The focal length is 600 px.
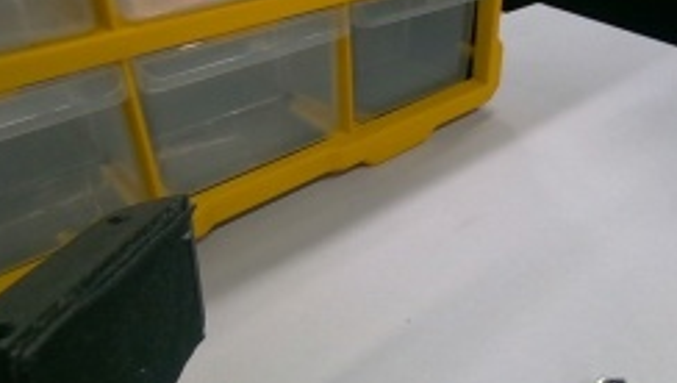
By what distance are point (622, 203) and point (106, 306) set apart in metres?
0.337

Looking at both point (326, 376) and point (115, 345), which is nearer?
point (115, 345)

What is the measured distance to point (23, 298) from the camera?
6.9 cm

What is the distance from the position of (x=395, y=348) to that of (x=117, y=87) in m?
0.165

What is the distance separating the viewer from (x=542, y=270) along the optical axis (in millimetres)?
303

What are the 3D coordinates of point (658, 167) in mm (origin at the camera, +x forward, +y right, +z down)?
(375, 213, -16)

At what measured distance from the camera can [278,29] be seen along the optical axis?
0.309m

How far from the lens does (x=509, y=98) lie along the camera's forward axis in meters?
0.466

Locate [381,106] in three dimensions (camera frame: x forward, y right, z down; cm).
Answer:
(39.3, 2.9, -5.5)

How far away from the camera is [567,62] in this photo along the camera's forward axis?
0.520 m

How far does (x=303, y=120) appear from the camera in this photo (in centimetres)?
35.9

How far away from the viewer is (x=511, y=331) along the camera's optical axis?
0.892ft

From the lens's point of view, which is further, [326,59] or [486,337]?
[326,59]

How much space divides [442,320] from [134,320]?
0.219m

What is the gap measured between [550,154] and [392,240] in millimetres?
140

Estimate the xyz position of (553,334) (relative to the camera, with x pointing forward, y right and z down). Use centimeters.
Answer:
(26.9, 10.0, 6.6)

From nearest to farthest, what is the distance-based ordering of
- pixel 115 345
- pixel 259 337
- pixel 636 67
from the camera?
pixel 115 345 < pixel 259 337 < pixel 636 67

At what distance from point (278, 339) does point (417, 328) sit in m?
0.063

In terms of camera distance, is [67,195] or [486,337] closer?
[486,337]

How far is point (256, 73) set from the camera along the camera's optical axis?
1.066 feet

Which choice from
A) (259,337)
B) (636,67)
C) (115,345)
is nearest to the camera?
(115,345)

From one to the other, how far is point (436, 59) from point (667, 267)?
0.658ft

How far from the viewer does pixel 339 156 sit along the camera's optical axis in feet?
1.217
